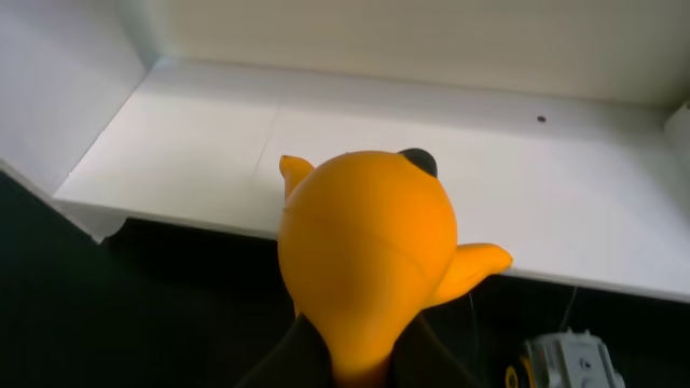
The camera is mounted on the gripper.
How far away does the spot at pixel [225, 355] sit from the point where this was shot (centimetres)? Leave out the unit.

30.4

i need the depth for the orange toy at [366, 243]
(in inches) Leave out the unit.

2.8

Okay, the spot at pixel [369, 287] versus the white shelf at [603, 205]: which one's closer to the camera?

spot at pixel [369, 287]

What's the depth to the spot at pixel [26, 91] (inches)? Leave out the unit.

10.5

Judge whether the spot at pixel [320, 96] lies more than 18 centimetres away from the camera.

yep

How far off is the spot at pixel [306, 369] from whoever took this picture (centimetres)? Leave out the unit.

6.3

